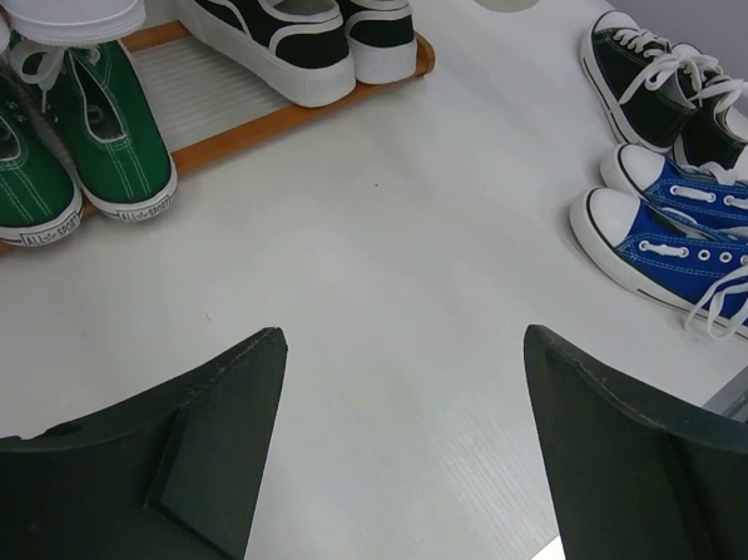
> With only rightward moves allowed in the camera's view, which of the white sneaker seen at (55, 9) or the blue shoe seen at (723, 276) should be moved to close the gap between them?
The white sneaker.
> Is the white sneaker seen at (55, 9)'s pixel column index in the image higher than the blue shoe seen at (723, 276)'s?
No.
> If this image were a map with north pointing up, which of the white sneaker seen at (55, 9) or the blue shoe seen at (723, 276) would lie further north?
The white sneaker.
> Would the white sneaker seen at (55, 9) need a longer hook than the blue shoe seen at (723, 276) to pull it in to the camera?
No.
